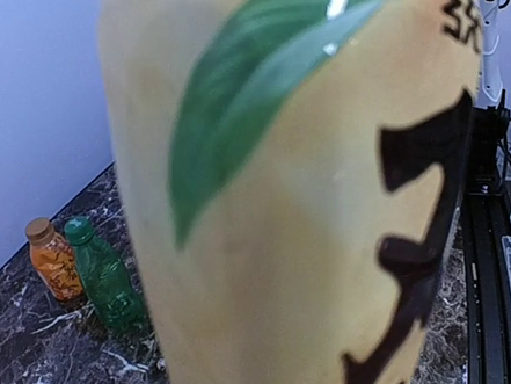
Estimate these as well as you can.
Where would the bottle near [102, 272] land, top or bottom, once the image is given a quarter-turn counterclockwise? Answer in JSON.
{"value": "bottom"}
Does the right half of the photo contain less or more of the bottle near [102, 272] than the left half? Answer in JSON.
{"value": "less"}
